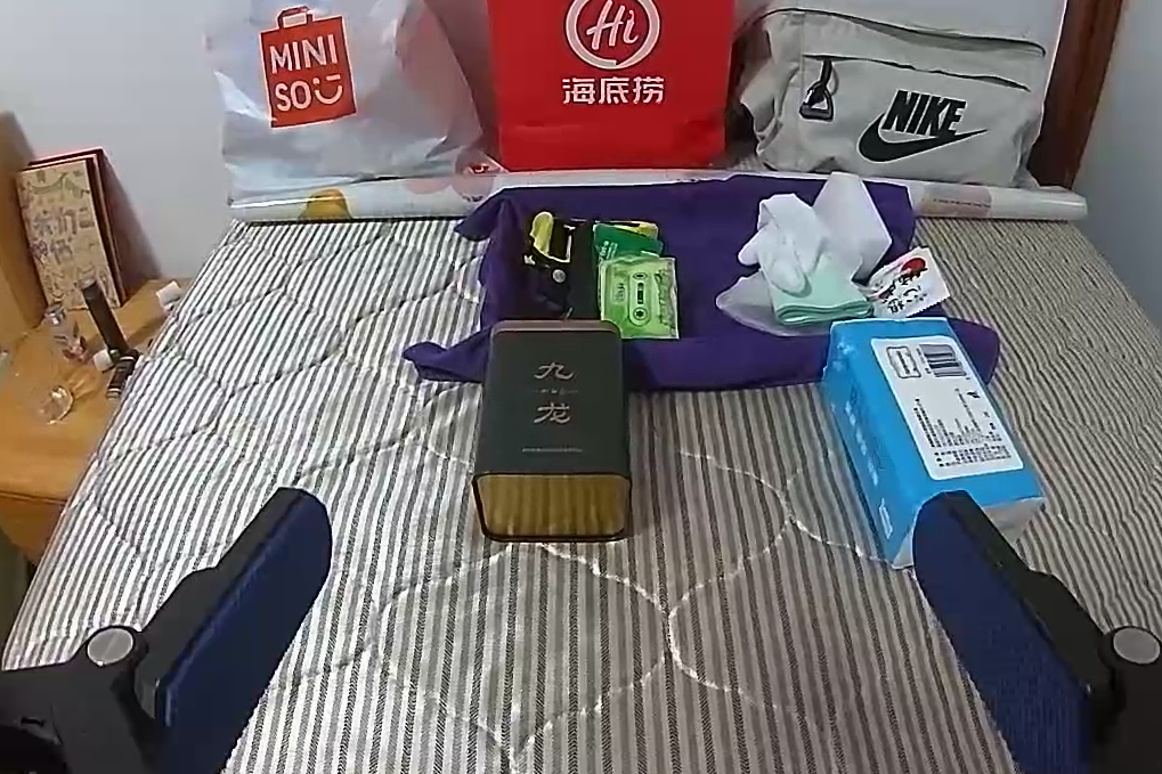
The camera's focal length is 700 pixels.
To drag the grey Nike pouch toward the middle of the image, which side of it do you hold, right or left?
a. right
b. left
b
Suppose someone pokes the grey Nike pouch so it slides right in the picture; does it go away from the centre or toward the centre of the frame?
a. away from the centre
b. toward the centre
a
